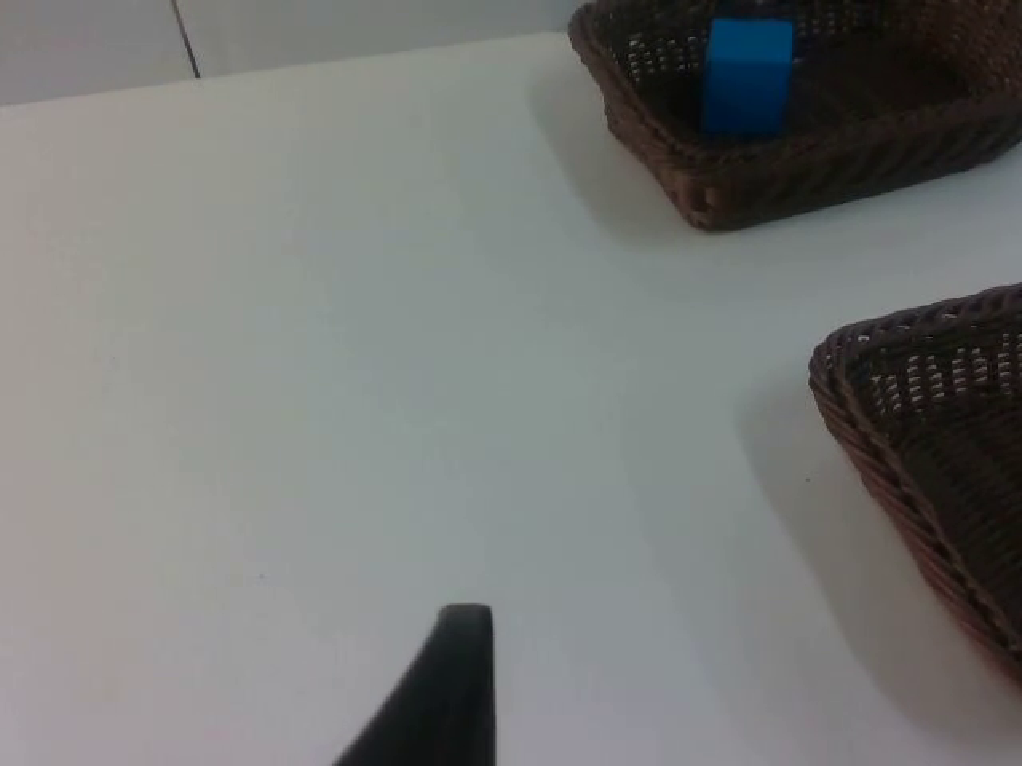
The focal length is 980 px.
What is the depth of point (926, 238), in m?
0.588
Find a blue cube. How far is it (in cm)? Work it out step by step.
Location: (746, 78)
Edge pixels: (705, 74), (789, 80)
Apparent span = sqrt((789 - 705)^2 + (80 - 74)^2) = 84 px
Physical span: about 5.0 cm
Distance = focal length * physical span / apparent span = 980 * 5.0 / 84 = 58.3 cm
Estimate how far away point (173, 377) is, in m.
0.535
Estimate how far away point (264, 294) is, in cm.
57.6
